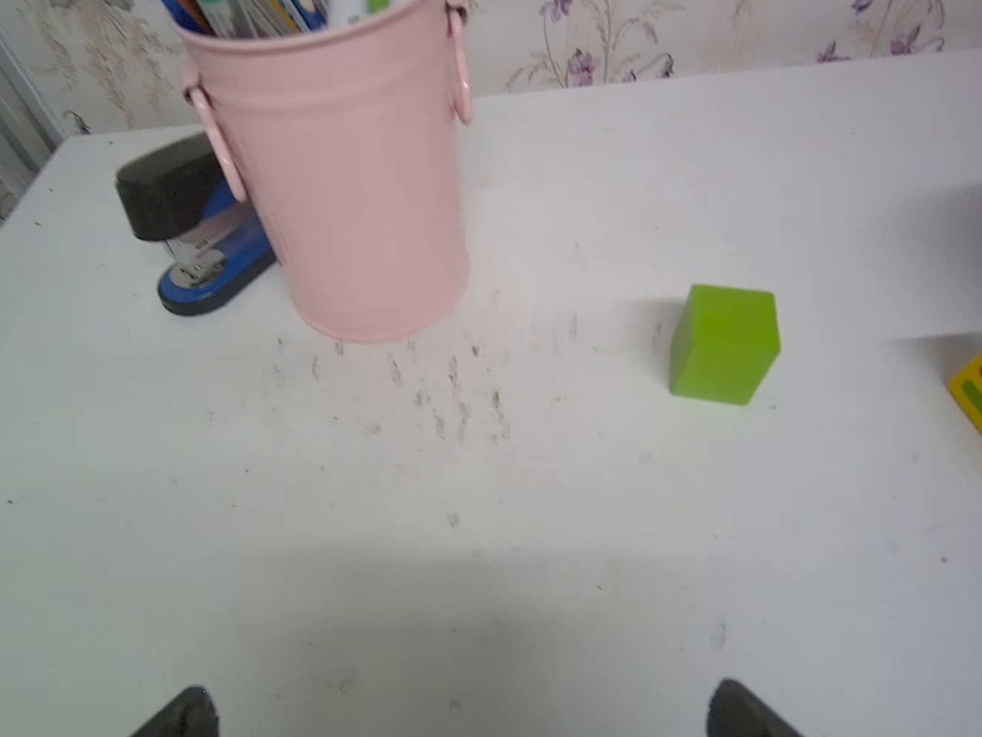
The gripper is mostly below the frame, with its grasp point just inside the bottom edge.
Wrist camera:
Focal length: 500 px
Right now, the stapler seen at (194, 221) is 9.1 in from the gripper tips.
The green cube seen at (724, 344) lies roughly 5.8 in from the fingertips.
